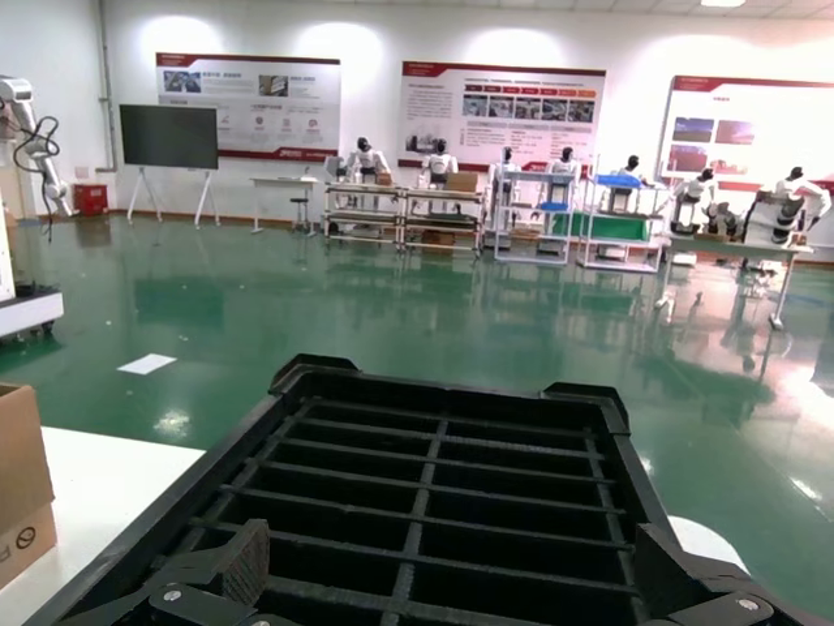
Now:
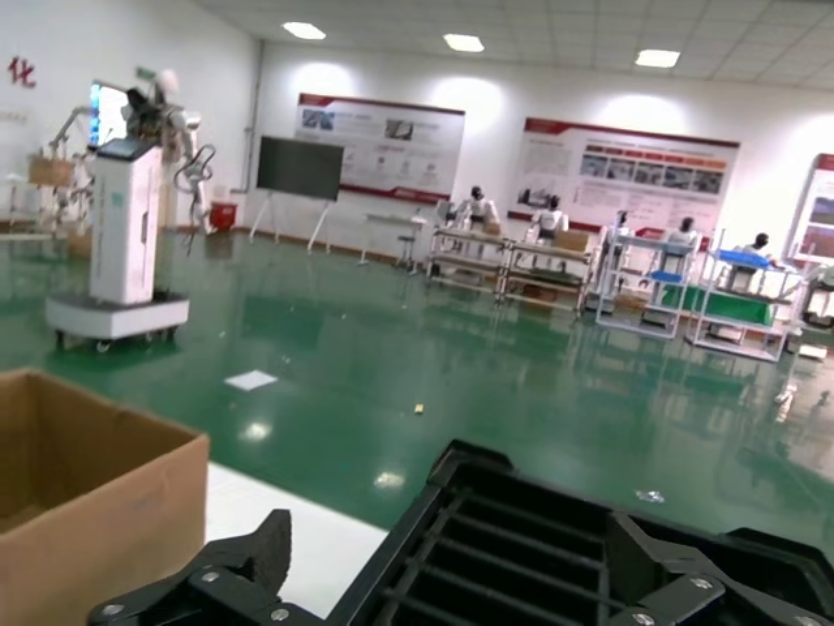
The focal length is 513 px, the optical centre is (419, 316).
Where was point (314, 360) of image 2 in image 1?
[215, 334]
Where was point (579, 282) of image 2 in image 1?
[474, 222]
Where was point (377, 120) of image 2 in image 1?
[248, 77]
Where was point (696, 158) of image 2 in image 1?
[568, 89]
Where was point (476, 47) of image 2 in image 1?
out of view
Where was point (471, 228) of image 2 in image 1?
[363, 182]
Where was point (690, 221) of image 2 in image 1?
[569, 150]
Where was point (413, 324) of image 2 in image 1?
[316, 284]
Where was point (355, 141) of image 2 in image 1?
[227, 102]
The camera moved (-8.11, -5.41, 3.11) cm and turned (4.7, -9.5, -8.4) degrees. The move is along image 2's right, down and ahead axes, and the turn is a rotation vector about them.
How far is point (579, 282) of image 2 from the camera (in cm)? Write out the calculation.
Same point in image 1: (474, 222)
Lens distortion: small
Corrected for the turn = (474, 222) rotated by (-4.7, 9.5, 8.4) degrees = (572, 278)
Disparity in x = 572 - 579 = -7 px, too small to triangulate
Depth by eye ≈ 596.6 cm
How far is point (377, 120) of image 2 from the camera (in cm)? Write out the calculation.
Same point in image 1: (248, 77)
Lens distortion: small
Corrected for the turn = (248, 77) rotated by (-4.7, 9.5, 8.4) degrees = (373, 119)
Disparity in x = 373 - 377 = -4 px, too small to triangulate
Depth by eye ≈ 715.0 cm
